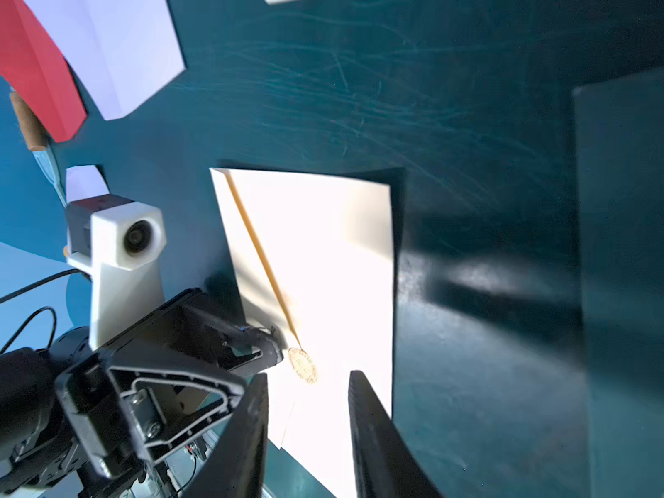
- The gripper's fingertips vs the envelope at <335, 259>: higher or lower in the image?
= lower
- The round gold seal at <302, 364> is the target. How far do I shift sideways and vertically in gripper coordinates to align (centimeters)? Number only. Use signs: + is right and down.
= (-0.1, +5.8)
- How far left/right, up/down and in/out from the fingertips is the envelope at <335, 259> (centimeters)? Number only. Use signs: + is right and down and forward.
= (+1.4, -2.1, +4.6)
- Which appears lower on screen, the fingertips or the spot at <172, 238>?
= the fingertips
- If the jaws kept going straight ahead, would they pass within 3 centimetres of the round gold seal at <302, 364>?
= no
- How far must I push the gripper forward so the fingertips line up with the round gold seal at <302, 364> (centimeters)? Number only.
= 5.9
